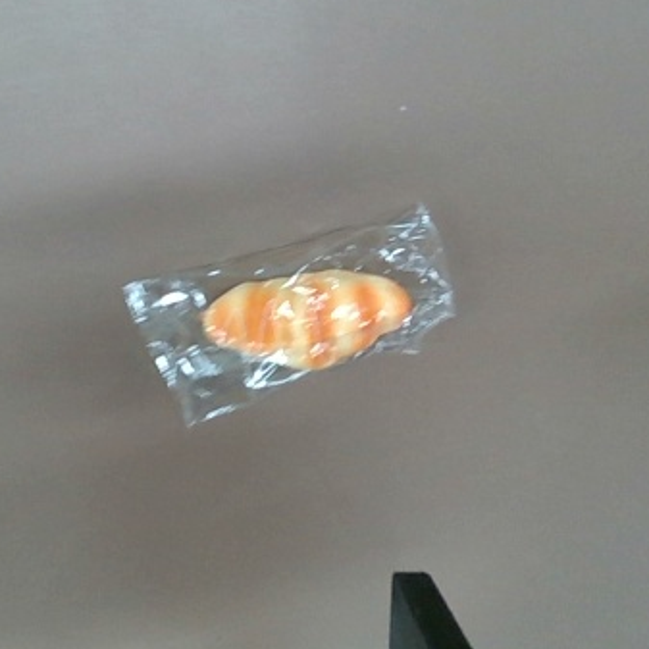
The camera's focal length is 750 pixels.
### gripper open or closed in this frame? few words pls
can't tell, only one fingertip visible

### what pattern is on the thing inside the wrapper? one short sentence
It has alternating orange and pale cream stripes.

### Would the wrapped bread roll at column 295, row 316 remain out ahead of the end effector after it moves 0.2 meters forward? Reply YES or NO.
YES

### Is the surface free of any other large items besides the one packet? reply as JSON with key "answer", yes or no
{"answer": "yes"}

